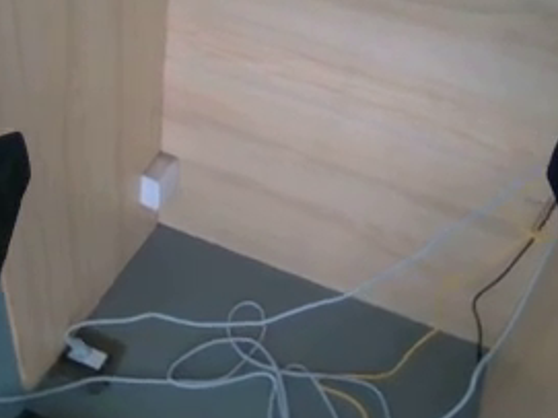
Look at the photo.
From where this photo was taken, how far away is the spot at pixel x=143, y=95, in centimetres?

119.4 centimetres

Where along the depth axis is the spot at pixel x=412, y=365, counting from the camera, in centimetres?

140.5 centimetres

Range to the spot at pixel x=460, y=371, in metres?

1.403 metres

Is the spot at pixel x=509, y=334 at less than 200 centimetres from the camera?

yes

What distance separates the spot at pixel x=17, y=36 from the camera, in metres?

0.716 metres

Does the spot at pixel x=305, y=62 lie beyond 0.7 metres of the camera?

yes

